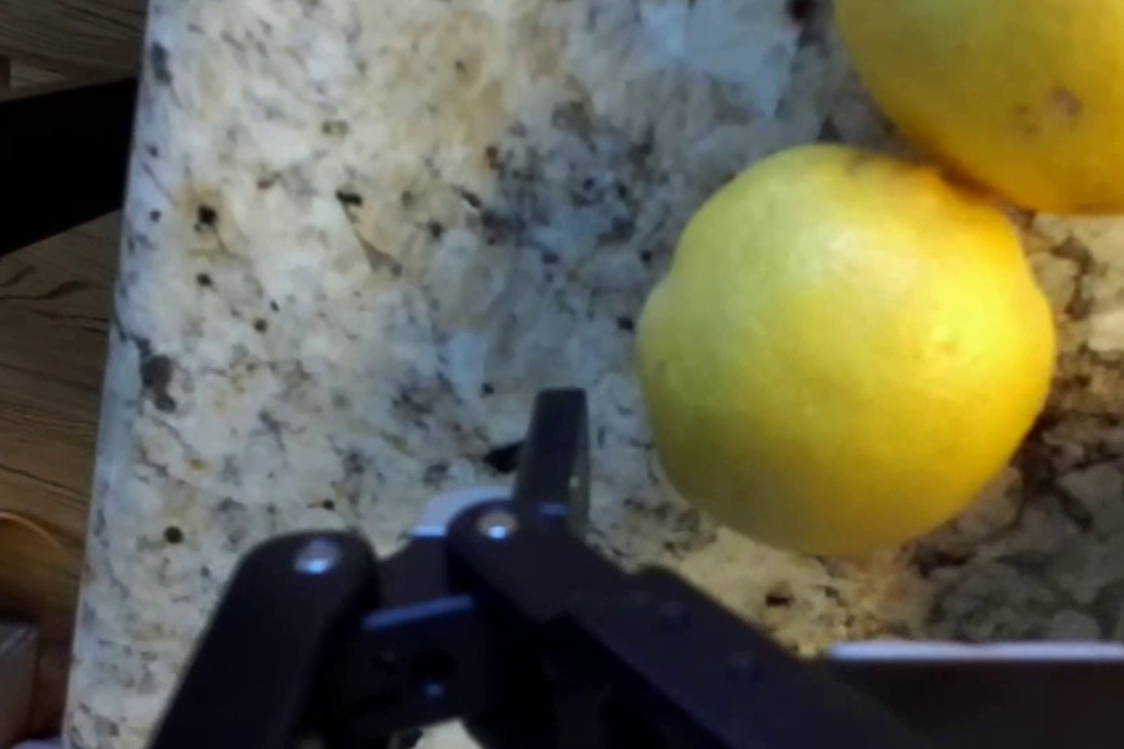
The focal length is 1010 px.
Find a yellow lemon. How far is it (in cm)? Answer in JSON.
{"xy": [844, 352], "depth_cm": 13.3}
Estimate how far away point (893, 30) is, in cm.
13.3
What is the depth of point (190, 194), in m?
0.186
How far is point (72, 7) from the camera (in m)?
1.055
